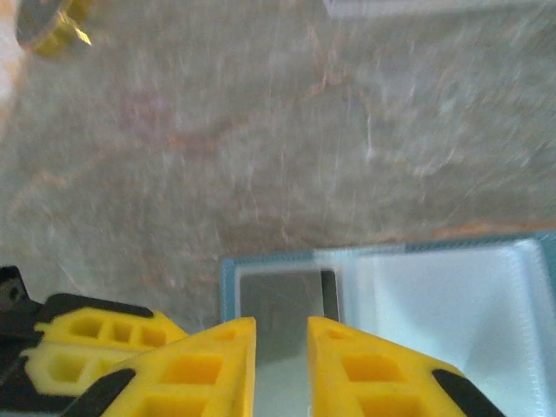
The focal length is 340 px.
Query: is the camera less than 8.4 centimetres away from the surface at (539, 355)
Return a boolean.
Result: False
Query: How far from the surface at (362, 337) is the surface at (78, 64)? Measure in cm. Number only.
Result: 40.8
Query: Measure how far the surface at (122, 317) and the surface at (324, 58) are from each other. Measure in cm. Number only.
Result: 16.5
Query: The surface at (122, 317) and the surface at (324, 58): which one is nearer to the camera?
Result: surface at (122, 317)
